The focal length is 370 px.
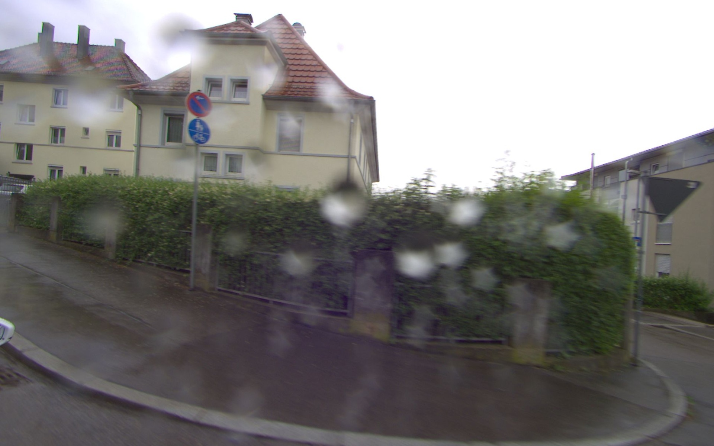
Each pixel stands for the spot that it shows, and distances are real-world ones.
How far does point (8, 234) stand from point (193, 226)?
29.6 feet

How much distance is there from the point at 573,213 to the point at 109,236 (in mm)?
8988

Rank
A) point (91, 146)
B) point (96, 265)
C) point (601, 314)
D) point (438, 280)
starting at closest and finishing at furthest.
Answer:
point (438, 280), point (601, 314), point (96, 265), point (91, 146)

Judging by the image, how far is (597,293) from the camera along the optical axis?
5520mm

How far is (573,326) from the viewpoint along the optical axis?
5.37 metres

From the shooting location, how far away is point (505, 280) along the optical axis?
198 inches

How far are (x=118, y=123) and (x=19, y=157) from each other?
8.32 m

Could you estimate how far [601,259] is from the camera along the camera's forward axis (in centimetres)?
546

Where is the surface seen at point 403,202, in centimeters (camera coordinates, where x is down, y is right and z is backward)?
(-42, 64, -521)

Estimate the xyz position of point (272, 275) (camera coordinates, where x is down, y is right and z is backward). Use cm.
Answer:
(61, -128, -543)

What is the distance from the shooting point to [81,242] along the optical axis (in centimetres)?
910

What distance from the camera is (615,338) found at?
585 centimetres

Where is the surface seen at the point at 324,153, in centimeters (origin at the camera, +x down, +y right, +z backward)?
(-290, -130, -1391)

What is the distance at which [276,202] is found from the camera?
5.62m

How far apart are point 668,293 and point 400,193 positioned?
16917 mm

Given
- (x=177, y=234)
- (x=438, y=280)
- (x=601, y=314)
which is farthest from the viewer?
(x=177, y=234)

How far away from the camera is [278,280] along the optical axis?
17.8 feet

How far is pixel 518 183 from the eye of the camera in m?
5.40

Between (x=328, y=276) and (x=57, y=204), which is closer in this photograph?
(x=328, y=276)

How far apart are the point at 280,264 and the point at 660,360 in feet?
25.2

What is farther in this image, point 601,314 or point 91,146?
point 91,146

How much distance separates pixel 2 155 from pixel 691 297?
43.0 m

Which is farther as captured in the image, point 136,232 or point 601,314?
point 136,232
